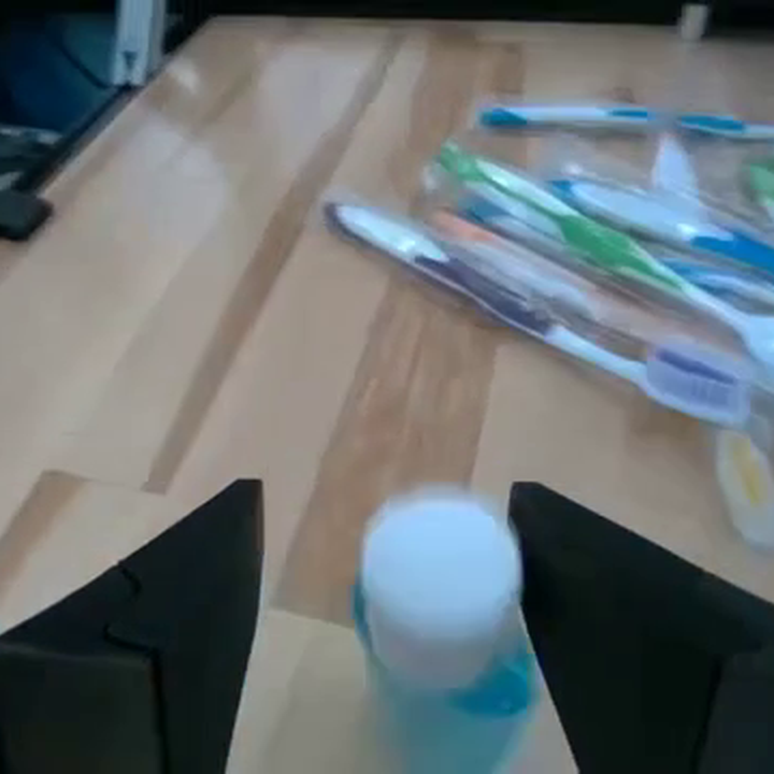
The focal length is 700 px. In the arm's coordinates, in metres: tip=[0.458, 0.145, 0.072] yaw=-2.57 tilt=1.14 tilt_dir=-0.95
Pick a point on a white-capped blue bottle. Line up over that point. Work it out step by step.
White-capped blue bottle: at (439, 613)
Spot straight below the gripper: (398, 705)
Gap right in the picture ≈ 0.006 m
Gap up in the picture ≈ -0.023 m (measured in the arm's xy plane; from this camera angle, the point appears above the landing spot)
Picture right, in the arm's axes = (cos(yaw), sin(yaw)) = (cos(-2.57), sin(-2.57)) = (-0.841, -0.541)
Picture up, in the arm's axes = (-sin(yaw), cos(yaw)) = (0.541, -0.841)
Move = gap right × picture right + gap up × picture up = 0.006 × (-0.841, -0.541) + (-0.023) × (0.541, -0.841) = (-0.017, 0.016) m
Target = tip + move = (0.458, 0.145) + (-0.017, 0.016) = (0.441, 0.161) m
Distance to move = √((-0.017)² + 0.016²) = 0.023 m
Lined up already (within 0.02 m)? 0.023 ≥ 0.02, so no
